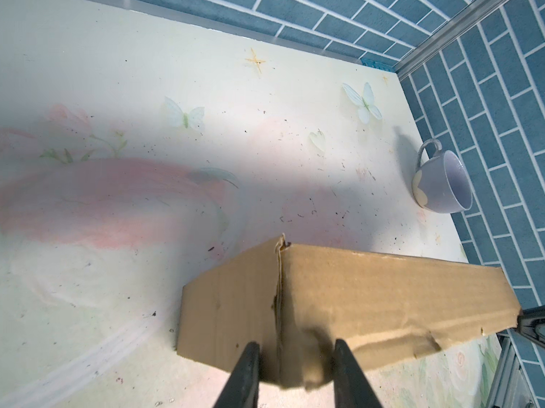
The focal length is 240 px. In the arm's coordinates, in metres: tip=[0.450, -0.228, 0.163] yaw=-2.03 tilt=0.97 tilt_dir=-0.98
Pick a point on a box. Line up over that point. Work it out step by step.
Box: pixel (292, 297)
Where the gripper would land: (291, 352)
Error right in the picture ≈ -0.009 m
Error up in the picture ≈ 0.018 m
Picture right, in the arm's axes = (cos(yaw), sin(yaw)) = (cos(-2.03), sin(-2.03)) = (-0.443, -0.896)
Picture up, in the arm's axes = (-sin(yaw), cos(yaw)) = (0.896, -0.443)
Move = error right · picture right + error up · picture up = -0.009 · (-0.443, -0.896) + 0.018 · (0.896, -0.443) = (0.020, 0.000) m
Target = tip + move = (0.450, -0.228) + (0.020, 0.000) = (0.470, -0.228) m
Length of the move = √(0.020² + 0.000²) = 0.02000 m
Lined up before the move (within 0.02 m)? 0.02000 ≥ 0.02, so no
